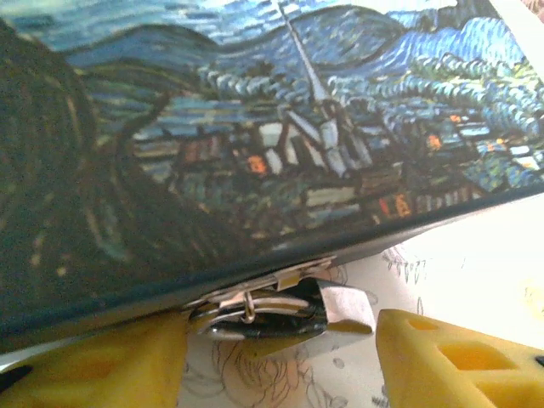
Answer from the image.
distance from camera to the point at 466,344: 7 cm
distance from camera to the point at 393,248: 14 cm
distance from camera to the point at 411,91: 7 cm
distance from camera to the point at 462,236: 16 cm
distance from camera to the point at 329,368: 11 cm
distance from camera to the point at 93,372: 7 cm
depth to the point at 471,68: 7 cm
